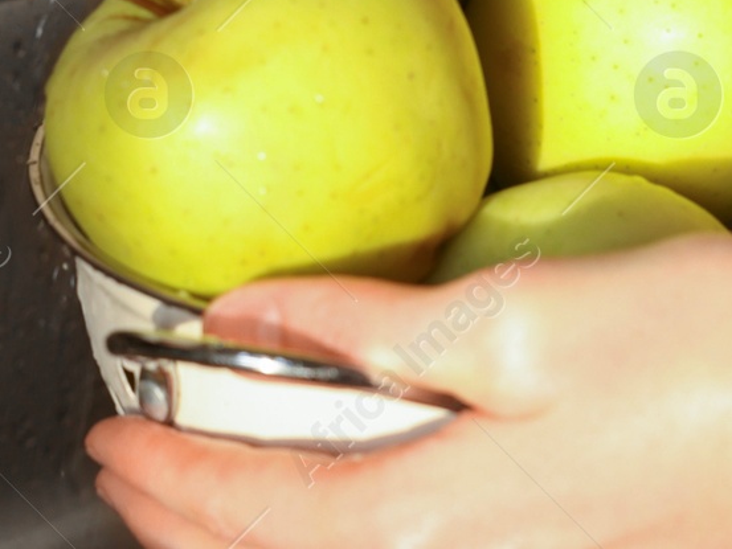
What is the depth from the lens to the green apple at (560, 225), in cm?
101.6
